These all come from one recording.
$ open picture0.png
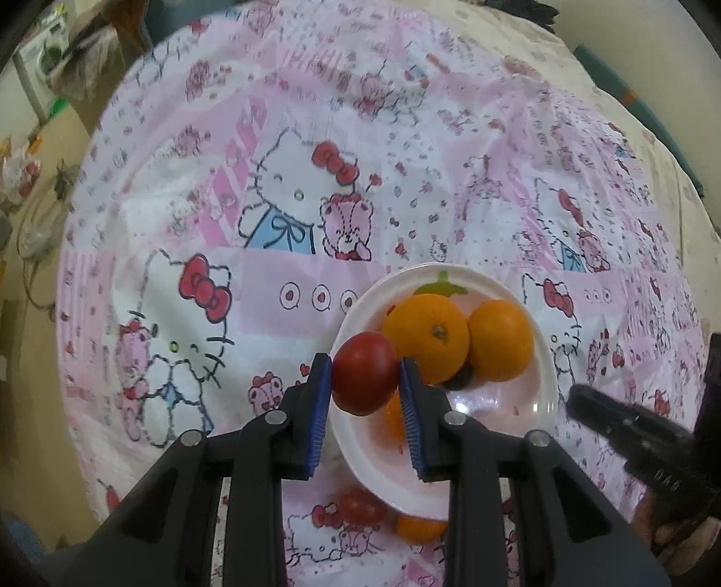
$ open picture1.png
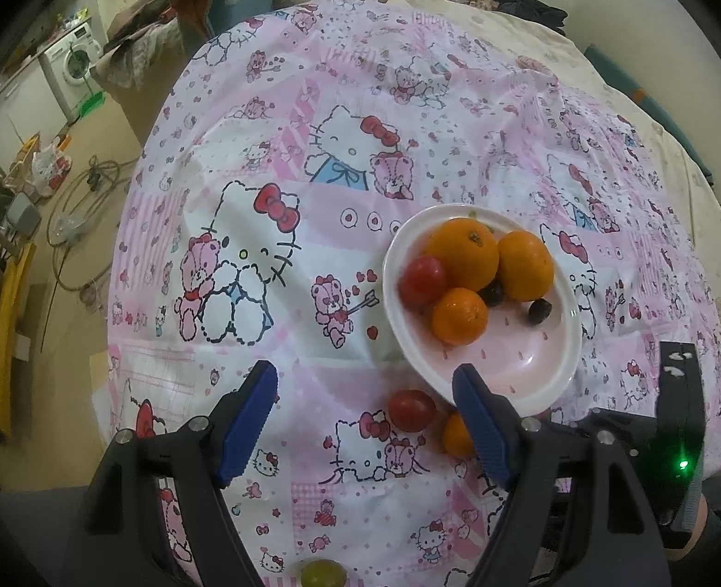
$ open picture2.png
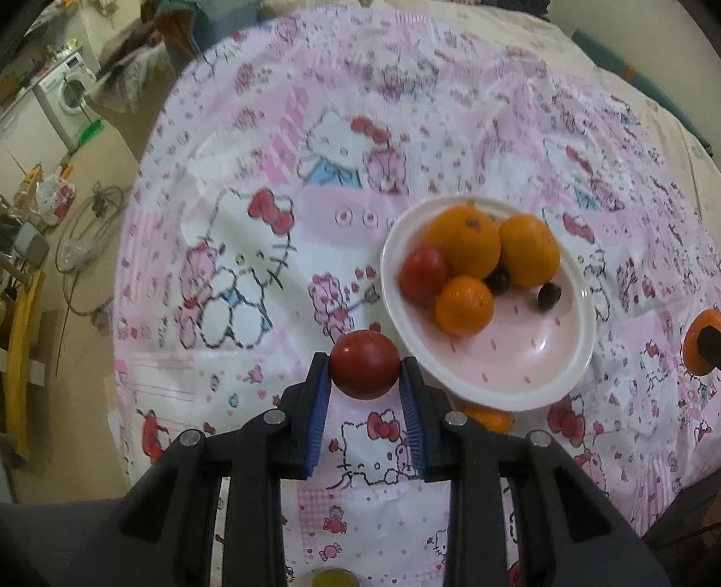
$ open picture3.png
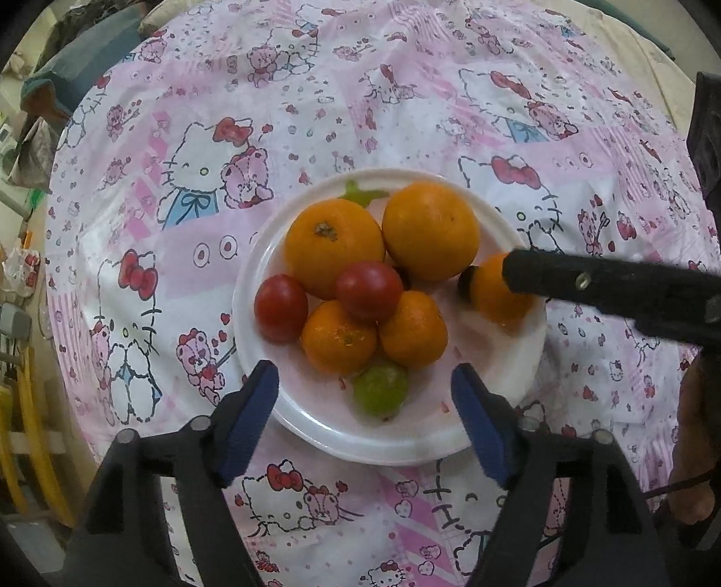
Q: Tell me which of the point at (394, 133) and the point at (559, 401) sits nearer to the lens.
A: the point at (559, 401)
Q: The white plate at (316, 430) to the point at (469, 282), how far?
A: around 12.8 centimetres
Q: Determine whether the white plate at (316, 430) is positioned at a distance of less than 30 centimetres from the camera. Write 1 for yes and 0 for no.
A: 1
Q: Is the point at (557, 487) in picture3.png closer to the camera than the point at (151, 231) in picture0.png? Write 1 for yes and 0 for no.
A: 1
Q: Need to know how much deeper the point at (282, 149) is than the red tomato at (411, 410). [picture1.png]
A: around 6.5 centimetres
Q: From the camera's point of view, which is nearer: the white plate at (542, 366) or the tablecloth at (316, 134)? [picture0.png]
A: the white plate
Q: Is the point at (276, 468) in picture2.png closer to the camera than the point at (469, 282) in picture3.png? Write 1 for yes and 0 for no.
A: 1
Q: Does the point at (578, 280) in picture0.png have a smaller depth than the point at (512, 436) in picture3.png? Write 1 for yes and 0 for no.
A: 0
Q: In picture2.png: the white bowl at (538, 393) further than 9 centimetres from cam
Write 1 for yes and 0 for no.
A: 1
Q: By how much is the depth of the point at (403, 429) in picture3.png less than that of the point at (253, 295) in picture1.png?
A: 5.0 centimetres
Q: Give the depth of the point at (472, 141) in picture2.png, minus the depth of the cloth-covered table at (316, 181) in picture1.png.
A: 4.2 centimetres
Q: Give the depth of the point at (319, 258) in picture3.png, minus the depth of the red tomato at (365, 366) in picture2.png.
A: 3.9 centimetres
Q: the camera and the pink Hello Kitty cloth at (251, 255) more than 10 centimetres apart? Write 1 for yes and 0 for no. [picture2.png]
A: 1
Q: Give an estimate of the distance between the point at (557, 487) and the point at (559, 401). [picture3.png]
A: around 6.7 centimetres
